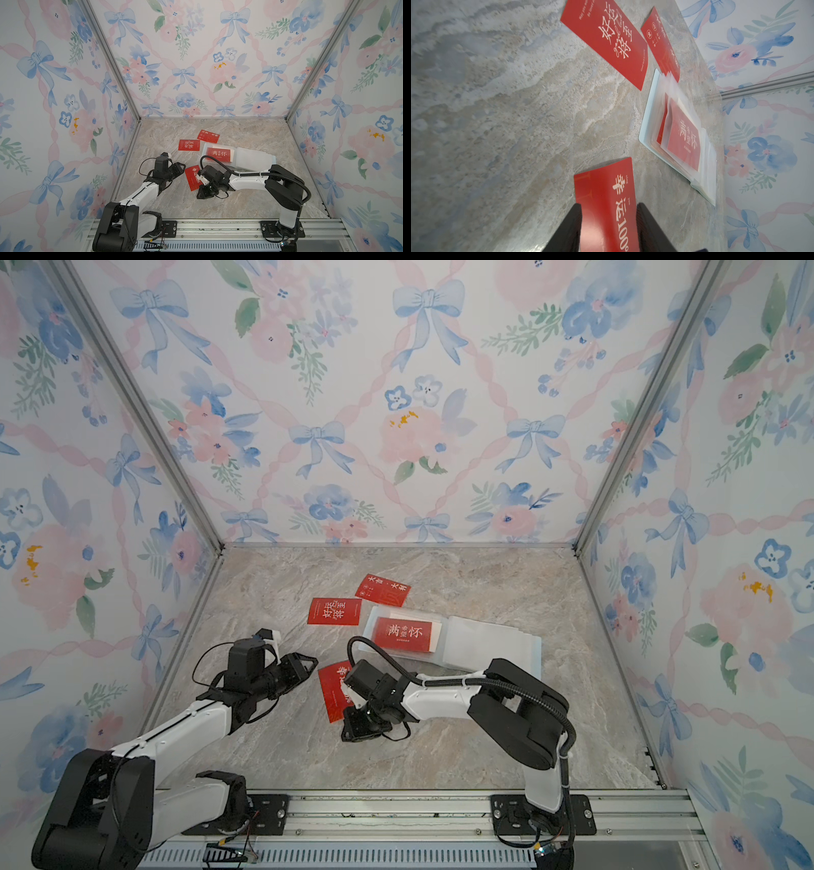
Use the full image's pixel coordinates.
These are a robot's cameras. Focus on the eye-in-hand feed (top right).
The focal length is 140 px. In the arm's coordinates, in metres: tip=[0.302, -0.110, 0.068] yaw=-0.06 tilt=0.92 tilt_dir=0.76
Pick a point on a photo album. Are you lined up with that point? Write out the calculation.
Photo album: at (648, 130)
Going straight down, the gripper lands at: (570, 191)
Offset right in the image ~ 0.127 m
Offset up in the image ~ 0.066 m
Image right, in the arm's axes = (cos(yaw), sin(yaw)) = (cos(-0.06), sin(-0.06)) = (0.998, -0.060)
Image up, in the arm's axes = (-sin(yaw), cos(yaw)) = (0.060, 0.998)
Move = offset right * image right + offset up * image up = 0.127 * (0.998, -0.060) + 0.066 * (0.060, 0.998) = (0.131, 0.058) m
New position = tip + move = (0.302, -0.110) + (0.131, 0.058) = (0.433, -0.052) m
Length of the move = sqrt(0.131**2 + 0.058**2) = 0.143 m
Lined up (within 0.02 m)? 0.143 >= 0.02, so no
